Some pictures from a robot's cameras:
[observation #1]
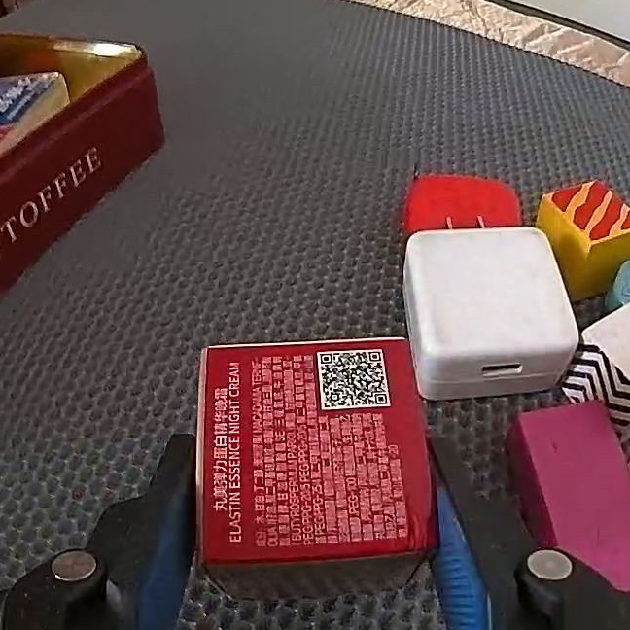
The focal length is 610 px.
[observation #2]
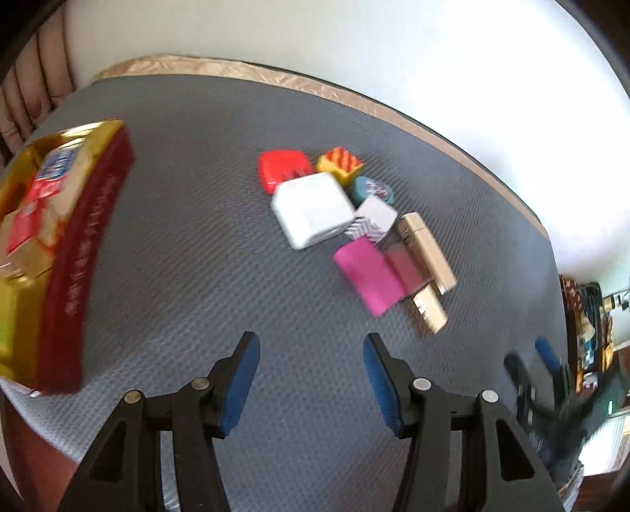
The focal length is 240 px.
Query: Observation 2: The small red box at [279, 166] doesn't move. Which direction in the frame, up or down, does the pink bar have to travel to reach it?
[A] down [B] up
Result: [B] up
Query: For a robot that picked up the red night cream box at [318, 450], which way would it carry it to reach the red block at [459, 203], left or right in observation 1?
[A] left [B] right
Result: [B] right
